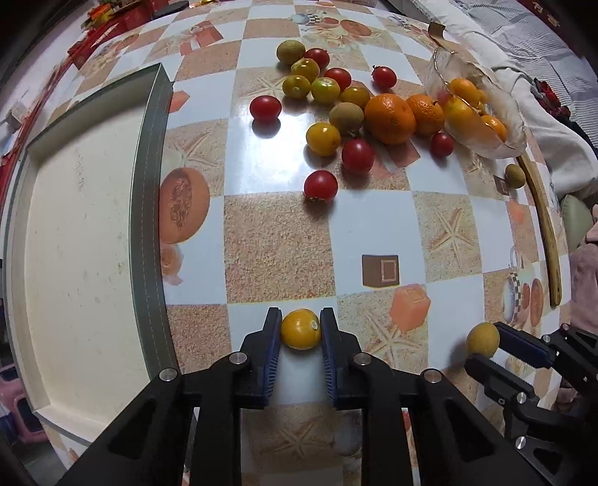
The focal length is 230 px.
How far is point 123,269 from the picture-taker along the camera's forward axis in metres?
0.122

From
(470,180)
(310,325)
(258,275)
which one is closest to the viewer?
(310,325)

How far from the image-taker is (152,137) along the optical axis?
0.388 ft

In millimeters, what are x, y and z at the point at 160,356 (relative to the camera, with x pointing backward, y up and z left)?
(-102, -56, 78)

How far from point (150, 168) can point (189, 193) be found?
0.034 m

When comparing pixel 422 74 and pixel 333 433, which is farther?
pixel 422 74

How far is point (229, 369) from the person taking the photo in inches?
2.92

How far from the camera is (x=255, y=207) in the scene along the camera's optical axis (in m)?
0.139

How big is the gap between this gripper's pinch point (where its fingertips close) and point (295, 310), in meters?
0.005

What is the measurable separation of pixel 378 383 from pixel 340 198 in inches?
4.39

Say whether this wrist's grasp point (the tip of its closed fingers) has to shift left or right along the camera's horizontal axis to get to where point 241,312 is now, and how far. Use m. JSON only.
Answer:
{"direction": "left", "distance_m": 0.035}

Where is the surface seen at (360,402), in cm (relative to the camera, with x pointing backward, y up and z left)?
(-6.8, -5.2, -2.1)

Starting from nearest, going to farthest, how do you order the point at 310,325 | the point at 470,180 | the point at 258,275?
the point at 310,325 → the point at 258,275 → the point at 470,180

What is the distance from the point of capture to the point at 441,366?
0.134m

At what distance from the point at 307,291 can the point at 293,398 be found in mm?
69

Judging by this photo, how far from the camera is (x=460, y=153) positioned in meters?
0.163

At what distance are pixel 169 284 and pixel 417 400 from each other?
0.475 ft

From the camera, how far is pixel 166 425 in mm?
45

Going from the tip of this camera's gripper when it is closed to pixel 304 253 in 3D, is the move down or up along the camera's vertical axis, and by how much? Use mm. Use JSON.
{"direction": "up", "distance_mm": 36}

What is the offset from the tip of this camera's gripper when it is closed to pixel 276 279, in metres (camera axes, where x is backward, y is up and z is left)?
(-0.003, 0.021, 0.015)

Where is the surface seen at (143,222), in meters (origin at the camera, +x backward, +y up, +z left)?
(-0.109, 0.019, 0.091)

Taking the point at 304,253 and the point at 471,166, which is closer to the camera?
the point at 304,253

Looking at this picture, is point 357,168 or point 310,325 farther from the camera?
point 357,168

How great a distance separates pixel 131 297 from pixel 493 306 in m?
0.279

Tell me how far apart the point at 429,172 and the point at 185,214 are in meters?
0.182

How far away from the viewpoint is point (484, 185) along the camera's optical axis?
16.1cm

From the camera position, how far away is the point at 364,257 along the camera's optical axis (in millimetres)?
140
